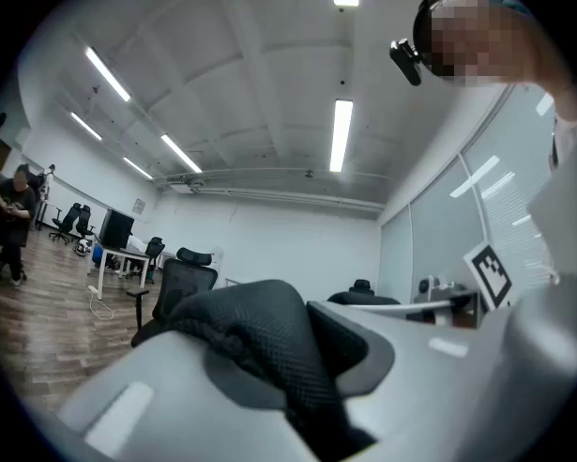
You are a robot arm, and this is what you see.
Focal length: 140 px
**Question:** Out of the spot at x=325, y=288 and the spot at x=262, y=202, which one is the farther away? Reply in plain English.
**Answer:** The spot at x=262, y=202 is more distant.

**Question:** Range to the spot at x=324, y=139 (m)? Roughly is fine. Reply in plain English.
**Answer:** Around 2.6 m.

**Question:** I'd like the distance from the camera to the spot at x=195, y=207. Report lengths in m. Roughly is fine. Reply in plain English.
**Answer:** It's about 4.3 m away.

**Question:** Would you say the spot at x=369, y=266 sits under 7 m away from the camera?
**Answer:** Yes.

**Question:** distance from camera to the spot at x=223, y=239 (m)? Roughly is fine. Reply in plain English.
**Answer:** The depth is 3.7 m.

